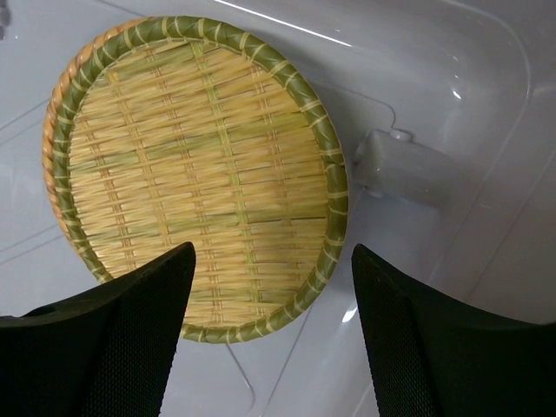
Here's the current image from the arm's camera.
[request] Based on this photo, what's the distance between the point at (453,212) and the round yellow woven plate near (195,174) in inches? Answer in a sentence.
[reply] The actual distance between the point at (453,212) and the round yellow woven plate near (195,174) is close to 5.7 in.
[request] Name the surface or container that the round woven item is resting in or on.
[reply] a pale grey plastic bin or tray
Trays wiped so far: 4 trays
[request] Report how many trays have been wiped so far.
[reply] So far, 4 trays have been wiped.
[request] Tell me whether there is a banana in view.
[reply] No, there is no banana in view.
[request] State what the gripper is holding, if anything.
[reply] nothing
